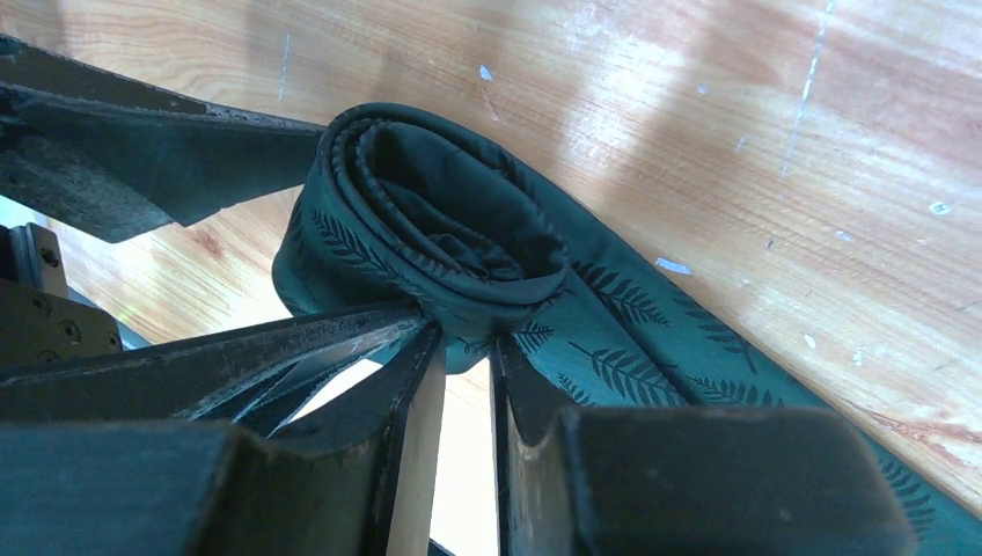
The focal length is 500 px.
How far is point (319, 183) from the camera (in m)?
0.115
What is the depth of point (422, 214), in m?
0.129
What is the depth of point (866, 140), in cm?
10.0
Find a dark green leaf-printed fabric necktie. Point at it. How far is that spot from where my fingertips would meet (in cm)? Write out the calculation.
Where the fingertips would meet: pixel (466, 335), depth ~ 14.9 cm
Dark green leaf-printed fabric necktie: pixel (431, 222), depth ~ 12.9 cm
Ahead = object depth - fingertip depth = 12.9 - 14.9 = -2.0 cm
Right of the fingertips ~ -0.8 cm
Down from the fingertips ~ -3.1 cm
Straight-line distance = sqrt(ahead**2 + right**2 + down**2) = sqrt((-2.0)**2 + (-0.8)**2 + (-3.1)**2) = 3.8 cm
